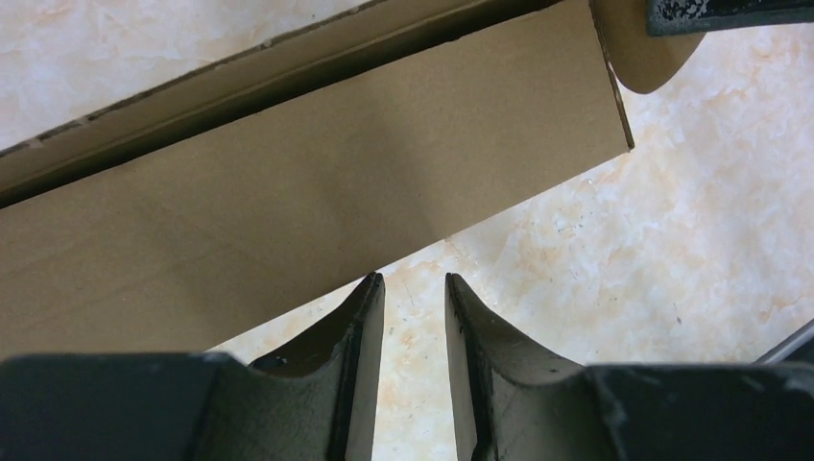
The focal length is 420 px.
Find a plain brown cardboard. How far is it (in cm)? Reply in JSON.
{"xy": [168, 252], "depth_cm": 13.0}
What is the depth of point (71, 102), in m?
0.270
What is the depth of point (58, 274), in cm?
12.7
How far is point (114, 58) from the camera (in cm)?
27.5
